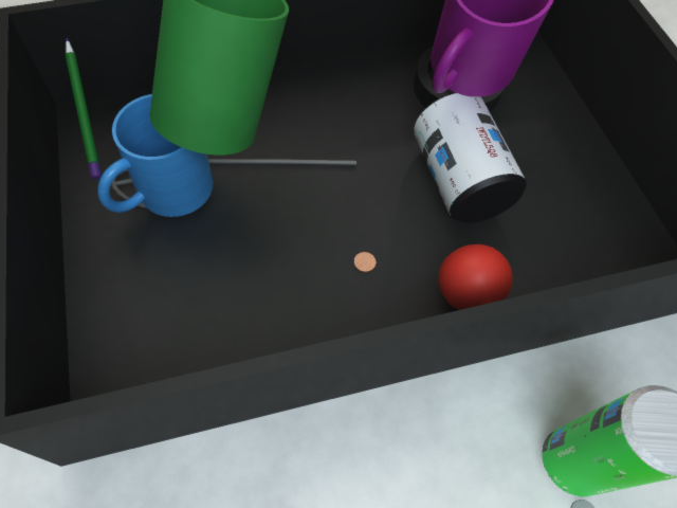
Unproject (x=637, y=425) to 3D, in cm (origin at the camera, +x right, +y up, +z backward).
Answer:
(17.7, -10.2, -34.2)

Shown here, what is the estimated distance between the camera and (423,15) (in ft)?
2.120

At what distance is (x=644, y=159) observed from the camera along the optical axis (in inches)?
22.82

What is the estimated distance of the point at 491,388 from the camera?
0.484m

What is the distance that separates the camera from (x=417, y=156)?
0.598 metres

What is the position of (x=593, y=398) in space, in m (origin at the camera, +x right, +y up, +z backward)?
(0.217, -0.123, -0.487)

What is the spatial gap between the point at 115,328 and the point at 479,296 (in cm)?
31.7

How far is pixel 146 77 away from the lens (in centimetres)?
60.8

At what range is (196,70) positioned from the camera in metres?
0.397

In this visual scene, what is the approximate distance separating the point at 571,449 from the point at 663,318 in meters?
0.196

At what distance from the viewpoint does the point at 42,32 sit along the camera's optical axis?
52.6 centimetres

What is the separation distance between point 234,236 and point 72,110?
248mm

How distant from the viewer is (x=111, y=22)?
539mm

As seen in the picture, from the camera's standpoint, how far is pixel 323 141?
1.968 ft

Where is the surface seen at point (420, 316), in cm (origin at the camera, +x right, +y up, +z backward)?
(7.4, -5.7, -50.9)

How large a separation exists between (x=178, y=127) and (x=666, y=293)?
0.407 metres
